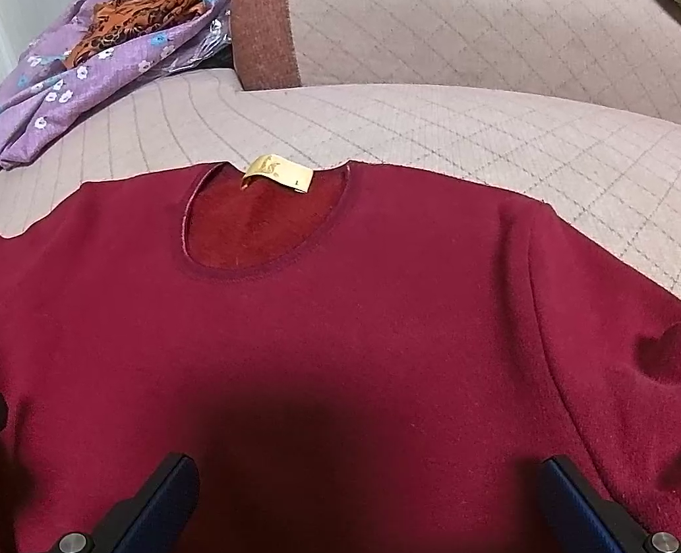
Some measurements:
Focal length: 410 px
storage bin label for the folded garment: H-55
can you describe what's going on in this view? a dark red long-sleeved top is laid out on a pale surface with a stitched diamond pattern, with its neckline facing away from the gripper. a purple floral cloth and an orange and black patterned one are bunched up in the top left corner. two dark gripper fingers reach in from the bottom.
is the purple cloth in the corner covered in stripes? no, it has a flower print
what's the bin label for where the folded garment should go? the folded garment should go in bin H-55.
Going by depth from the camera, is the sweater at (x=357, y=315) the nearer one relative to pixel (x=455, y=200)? Yes.
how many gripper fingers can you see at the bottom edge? two
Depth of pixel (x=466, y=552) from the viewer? 9.5 centimetres.
